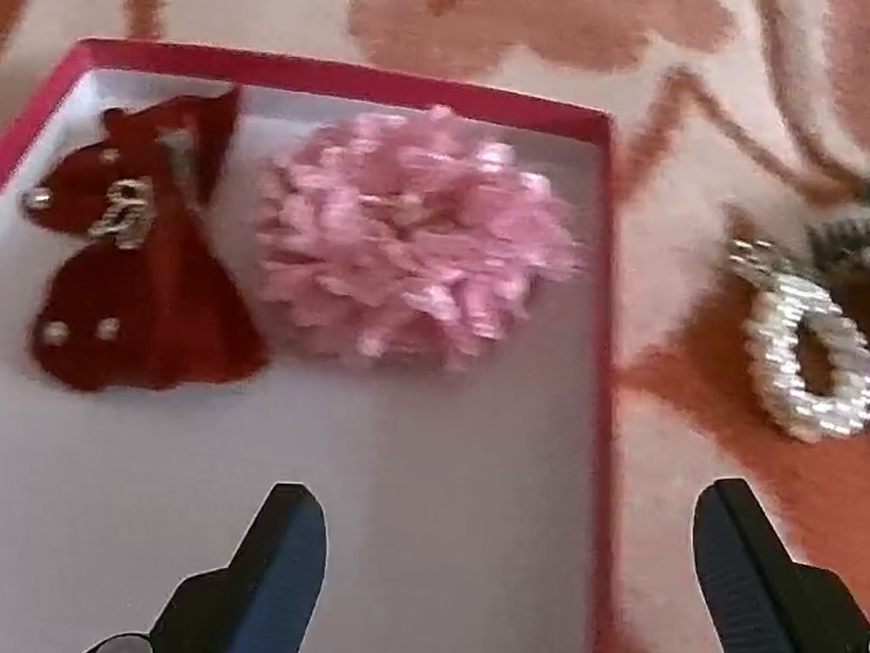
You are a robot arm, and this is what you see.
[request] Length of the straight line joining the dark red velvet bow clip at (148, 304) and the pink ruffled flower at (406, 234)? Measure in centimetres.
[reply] 7.9
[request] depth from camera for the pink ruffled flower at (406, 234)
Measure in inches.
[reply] 9.0
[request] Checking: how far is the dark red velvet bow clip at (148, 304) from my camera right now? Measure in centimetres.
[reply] 21.5
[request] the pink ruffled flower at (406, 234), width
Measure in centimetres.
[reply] 9.1
